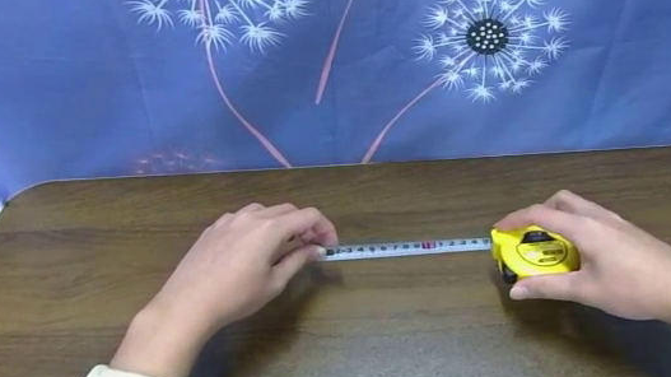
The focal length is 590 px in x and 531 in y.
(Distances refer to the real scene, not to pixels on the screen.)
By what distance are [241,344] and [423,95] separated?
1.055 ft

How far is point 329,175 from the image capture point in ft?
2.28

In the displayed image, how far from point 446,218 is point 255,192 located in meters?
0.22

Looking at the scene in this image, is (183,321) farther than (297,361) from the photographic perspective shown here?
No

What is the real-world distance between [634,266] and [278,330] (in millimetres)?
307

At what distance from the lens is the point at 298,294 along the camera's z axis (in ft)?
1.87

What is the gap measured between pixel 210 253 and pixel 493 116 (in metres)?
0.35

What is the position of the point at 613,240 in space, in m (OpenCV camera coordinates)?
(0.201, 0.041, 0.419)

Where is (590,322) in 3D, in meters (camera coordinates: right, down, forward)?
(0.219, 0.126, 0.506)

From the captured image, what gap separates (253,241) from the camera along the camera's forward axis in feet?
1.51

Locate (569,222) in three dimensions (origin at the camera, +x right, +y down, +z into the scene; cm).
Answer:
(18.0, 2.9, 44.7)

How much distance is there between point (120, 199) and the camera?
702 mm

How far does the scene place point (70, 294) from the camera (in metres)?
0.60

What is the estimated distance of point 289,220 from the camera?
482 millimetres

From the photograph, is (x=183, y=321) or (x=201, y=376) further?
(x=201, y=376)

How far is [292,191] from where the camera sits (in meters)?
0.68

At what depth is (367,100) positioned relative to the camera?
62.9 centimetres

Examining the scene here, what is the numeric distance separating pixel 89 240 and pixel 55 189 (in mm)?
119

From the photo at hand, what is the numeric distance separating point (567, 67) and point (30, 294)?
0.58 meters

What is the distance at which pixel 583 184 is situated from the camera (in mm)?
635
